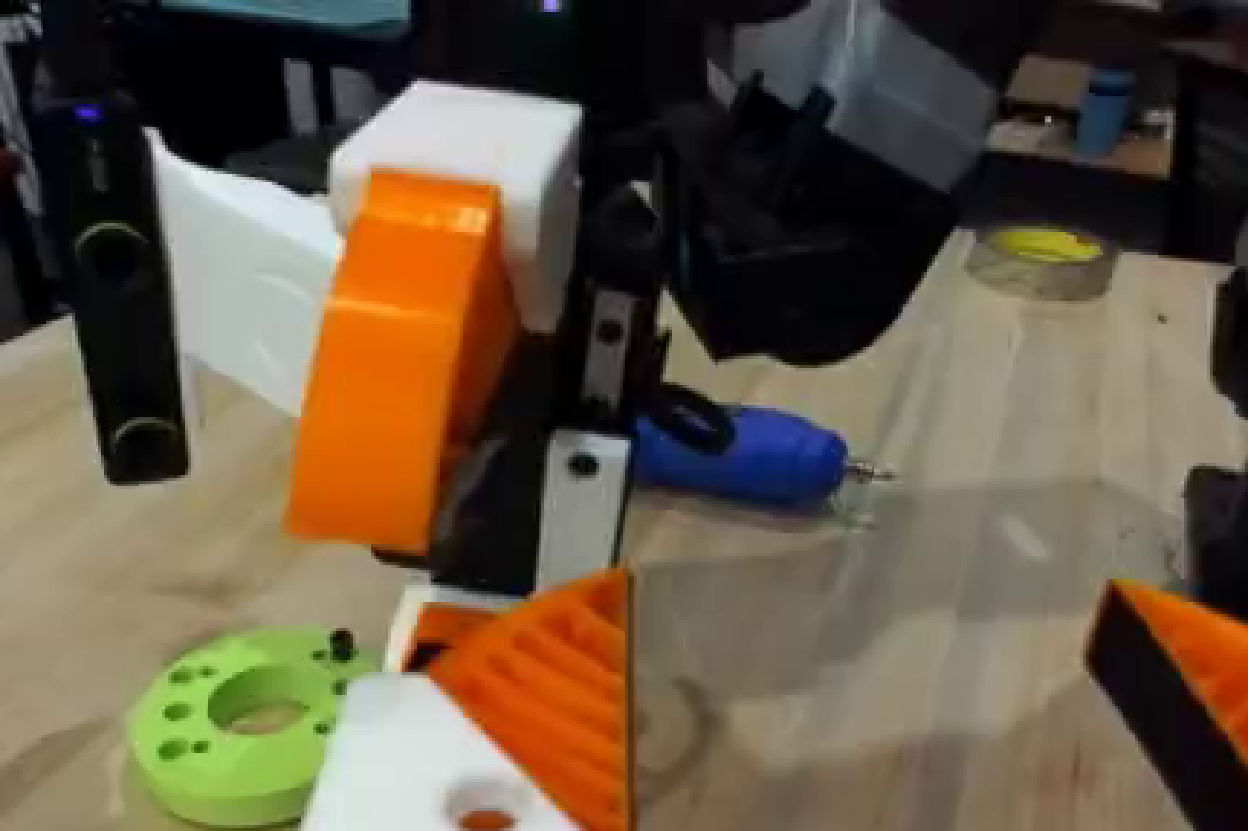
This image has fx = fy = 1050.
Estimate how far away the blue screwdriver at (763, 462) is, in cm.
50.8
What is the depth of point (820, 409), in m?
0.623
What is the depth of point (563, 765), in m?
0.148
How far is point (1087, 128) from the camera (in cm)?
188.1
